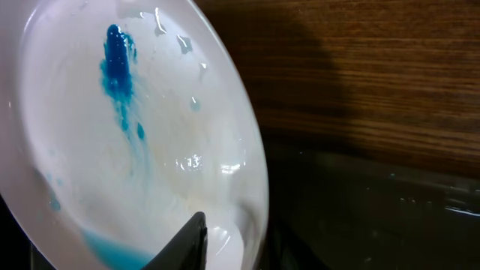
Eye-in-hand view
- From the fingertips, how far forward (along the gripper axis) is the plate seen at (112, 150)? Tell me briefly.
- Roughly 4.2cm ahead of the tips.
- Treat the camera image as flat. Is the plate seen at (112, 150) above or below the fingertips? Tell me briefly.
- In the camera image, the plate seen at (112, 150) is above the fingertips.
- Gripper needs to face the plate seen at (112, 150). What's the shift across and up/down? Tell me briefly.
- 6.7cm left and 1.0cm up in the end effector's frame.
